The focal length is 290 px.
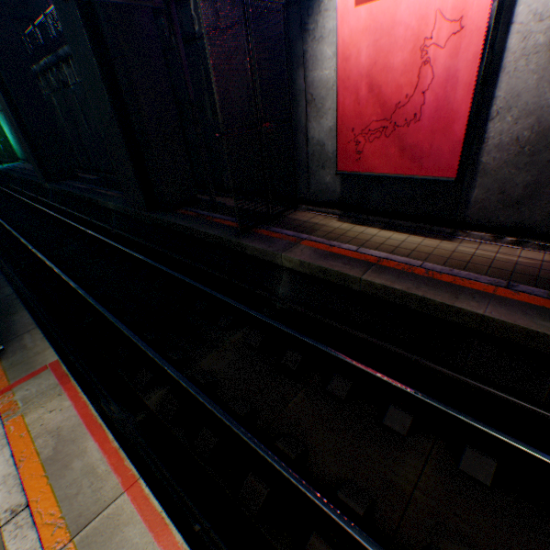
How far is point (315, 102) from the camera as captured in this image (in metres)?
7.63

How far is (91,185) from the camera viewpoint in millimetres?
16941

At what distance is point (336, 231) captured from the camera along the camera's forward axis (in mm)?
7543

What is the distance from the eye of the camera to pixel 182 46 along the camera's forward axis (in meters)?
7.99

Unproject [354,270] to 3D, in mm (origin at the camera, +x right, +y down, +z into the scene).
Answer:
(1598, -88, 5846)

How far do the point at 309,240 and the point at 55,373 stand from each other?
18.3 ft

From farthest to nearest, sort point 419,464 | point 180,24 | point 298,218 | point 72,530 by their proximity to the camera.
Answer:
1. point 180,24
2. point 298,218
3. point 419,464
4. point 72,530

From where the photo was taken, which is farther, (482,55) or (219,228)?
(219,228)

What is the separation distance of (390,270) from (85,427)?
5.37m

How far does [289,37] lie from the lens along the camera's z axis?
734 cm

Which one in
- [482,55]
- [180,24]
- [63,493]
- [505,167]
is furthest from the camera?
[180,24]

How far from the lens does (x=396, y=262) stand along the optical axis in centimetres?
595

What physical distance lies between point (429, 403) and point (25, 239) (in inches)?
645

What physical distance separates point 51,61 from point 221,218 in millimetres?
16143

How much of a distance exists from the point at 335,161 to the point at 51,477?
8.14 m

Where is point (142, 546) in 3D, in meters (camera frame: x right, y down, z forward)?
(-1.10, 2.27, 2.41)

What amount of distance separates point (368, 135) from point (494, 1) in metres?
2.55

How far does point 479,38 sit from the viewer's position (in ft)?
15.3

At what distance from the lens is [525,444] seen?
11.6ft

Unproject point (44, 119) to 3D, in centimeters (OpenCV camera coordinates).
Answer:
(-1376, -927, 1789)

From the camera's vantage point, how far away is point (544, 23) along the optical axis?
459 centimetres

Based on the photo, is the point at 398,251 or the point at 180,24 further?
the point at 180,24

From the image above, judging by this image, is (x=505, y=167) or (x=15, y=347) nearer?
(x=15, y=347)
